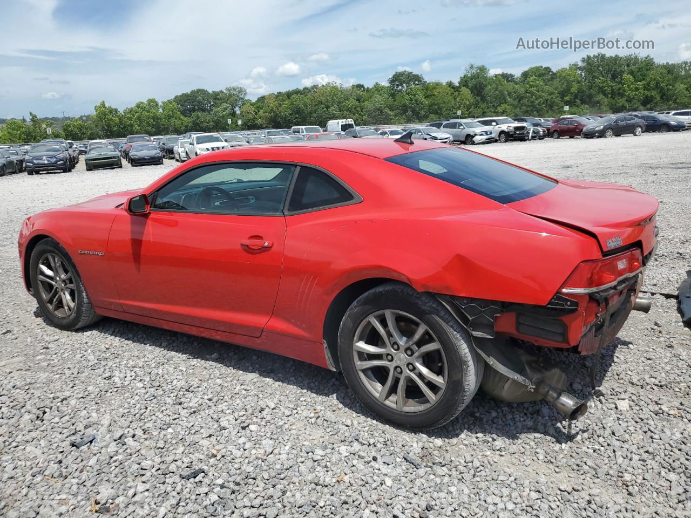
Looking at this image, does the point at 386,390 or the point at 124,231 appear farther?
the point at 124,231

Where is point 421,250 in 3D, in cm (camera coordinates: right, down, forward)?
(38, -4, 271)

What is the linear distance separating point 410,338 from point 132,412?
177 cm

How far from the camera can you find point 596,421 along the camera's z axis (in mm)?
2967

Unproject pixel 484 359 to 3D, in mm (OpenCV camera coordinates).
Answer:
(700, 507, 2719)

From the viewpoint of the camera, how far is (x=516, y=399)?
2871mm

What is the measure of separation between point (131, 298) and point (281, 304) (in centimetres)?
146

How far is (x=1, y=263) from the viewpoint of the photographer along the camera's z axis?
24.5 feet

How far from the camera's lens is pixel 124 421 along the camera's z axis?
3.20 metres

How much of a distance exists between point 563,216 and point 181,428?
239 cm

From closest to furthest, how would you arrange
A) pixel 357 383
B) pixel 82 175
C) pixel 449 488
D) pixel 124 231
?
pixel 449 488
pixel 357 383
pixel 124 231
pixel 82 175

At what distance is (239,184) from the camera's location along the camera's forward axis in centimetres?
396

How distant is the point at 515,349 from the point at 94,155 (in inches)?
1193

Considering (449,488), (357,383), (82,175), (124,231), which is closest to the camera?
(449,488)

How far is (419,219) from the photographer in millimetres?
2768

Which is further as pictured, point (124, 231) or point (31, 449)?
point (124, 231)

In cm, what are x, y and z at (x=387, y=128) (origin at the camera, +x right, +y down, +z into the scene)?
(301, -938, 3884)

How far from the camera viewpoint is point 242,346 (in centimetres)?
417

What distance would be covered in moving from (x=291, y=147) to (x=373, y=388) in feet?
5.32

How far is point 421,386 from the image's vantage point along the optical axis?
2852 mm

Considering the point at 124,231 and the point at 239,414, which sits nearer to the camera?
the point at 239,414

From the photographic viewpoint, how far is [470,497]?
2.48m

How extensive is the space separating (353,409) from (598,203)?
185 centimetres
